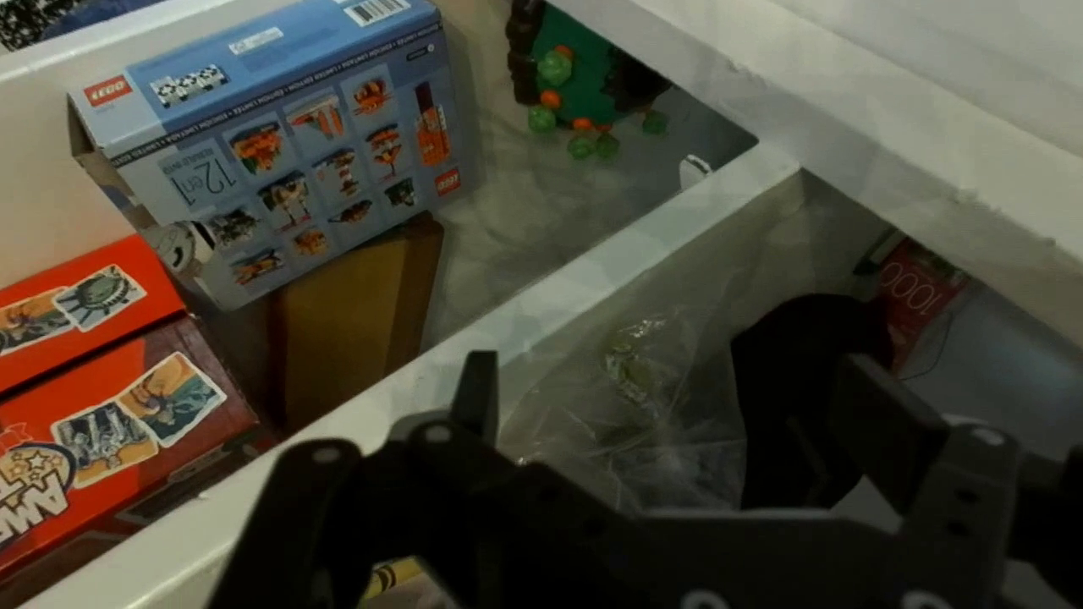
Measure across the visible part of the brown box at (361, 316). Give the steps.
Actual size ≈ 16.1 cm
Opposite edges: (269, 372), (436, 271)
Size in the image = √((436 − 269)² + (372 − 271)²) = 195 px
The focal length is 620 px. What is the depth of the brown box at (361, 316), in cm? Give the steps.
Depth = focal length × actual size ÷ size in the image = 620 × 16.1 ÷ 195 = 51.2 cm
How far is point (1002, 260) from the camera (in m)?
0.20
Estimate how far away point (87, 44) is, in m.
0.31
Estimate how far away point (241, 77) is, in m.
0.32
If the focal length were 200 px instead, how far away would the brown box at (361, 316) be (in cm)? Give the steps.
Depth = focal length × actual size ÷ size in the image = 200 × 16.1 ÷ 195 = 16.5 cm
